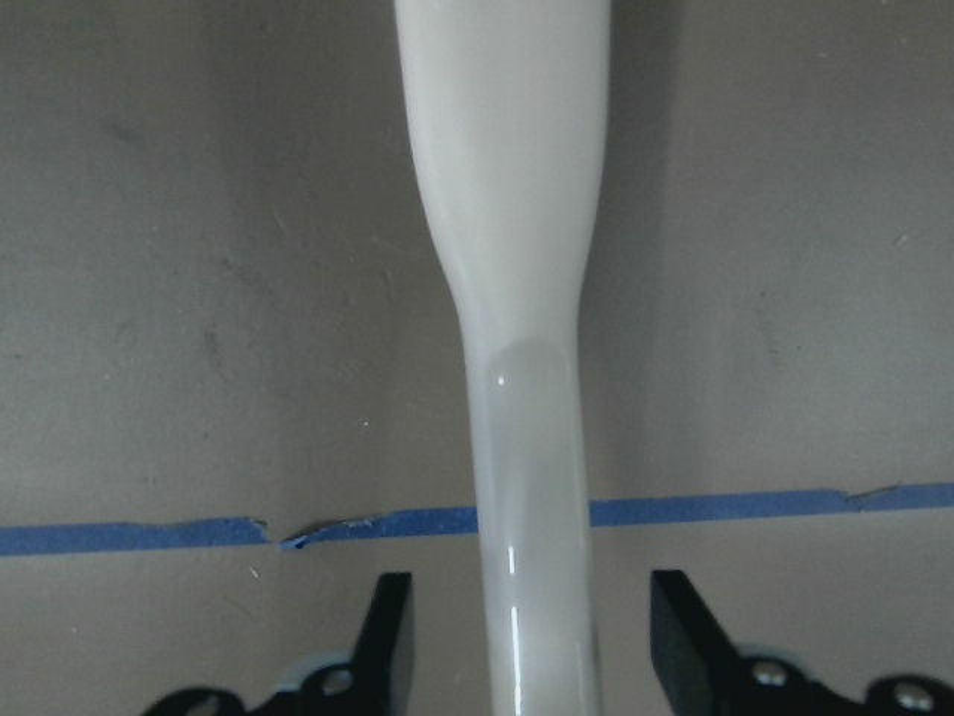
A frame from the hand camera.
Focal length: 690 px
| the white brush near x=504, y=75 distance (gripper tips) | 11.6 cm |
